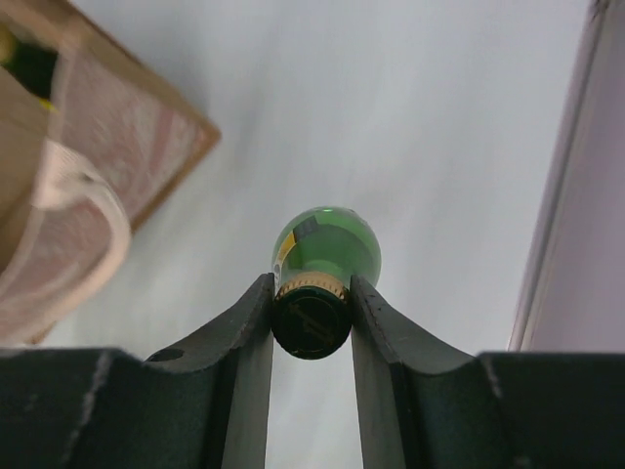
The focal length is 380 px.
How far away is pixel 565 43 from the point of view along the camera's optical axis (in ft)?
1.44

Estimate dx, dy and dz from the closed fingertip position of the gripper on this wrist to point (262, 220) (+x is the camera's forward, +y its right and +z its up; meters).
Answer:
(0.296, -0.062, 0.036)

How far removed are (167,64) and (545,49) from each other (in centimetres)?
44.3

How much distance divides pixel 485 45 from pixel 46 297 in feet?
1.66

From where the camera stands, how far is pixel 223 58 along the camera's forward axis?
17.66 inches

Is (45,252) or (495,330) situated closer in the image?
(45,252)

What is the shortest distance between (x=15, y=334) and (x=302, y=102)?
1.156 ft

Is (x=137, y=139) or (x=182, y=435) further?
(x=137, y=139)

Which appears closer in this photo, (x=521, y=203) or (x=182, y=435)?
(x=182, y=435)

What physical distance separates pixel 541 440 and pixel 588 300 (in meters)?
0.47

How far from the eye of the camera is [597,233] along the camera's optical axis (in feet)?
1.38

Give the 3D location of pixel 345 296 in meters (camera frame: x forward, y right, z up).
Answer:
(0.113, 0.008, -0.018)

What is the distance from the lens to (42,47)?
30.2cm

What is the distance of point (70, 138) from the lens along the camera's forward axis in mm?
219

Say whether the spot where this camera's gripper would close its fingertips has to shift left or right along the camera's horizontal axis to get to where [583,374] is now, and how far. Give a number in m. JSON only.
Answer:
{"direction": "right", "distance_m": 0.025}

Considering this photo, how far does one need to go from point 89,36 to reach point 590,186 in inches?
19.72

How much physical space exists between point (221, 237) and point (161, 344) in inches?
5.68

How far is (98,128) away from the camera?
0.807ft

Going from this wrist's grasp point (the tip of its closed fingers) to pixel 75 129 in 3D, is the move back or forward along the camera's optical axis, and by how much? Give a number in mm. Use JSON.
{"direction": "forward", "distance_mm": 73}

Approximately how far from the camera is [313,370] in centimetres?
10.1

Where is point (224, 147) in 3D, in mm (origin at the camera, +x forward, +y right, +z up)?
(447, -109, 105)

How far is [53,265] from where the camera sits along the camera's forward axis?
0.822ft

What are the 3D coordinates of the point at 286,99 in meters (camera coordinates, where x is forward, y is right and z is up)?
(0.445, -0.035, 0.161)

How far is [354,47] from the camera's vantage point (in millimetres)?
444

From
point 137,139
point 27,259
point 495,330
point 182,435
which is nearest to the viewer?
point 182,435

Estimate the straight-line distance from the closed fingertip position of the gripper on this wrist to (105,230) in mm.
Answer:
223

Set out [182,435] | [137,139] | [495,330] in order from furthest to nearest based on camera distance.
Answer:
[495,330] > [137,139] > [182,435]
